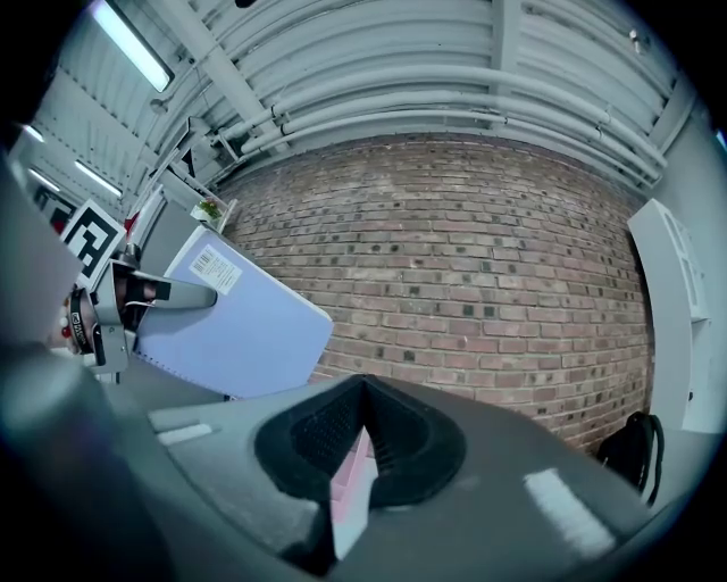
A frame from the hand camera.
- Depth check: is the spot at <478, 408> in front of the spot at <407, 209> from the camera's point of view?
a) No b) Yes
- b) Yes
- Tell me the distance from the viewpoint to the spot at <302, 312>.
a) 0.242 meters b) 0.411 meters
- a) 0.242 meters
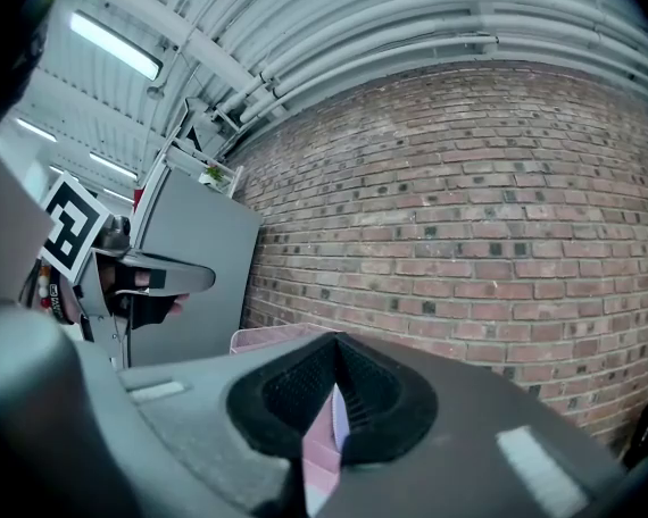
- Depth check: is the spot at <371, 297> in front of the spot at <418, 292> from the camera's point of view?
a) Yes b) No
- b) No
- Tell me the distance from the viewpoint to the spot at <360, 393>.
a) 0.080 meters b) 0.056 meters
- a) 0.080 meters
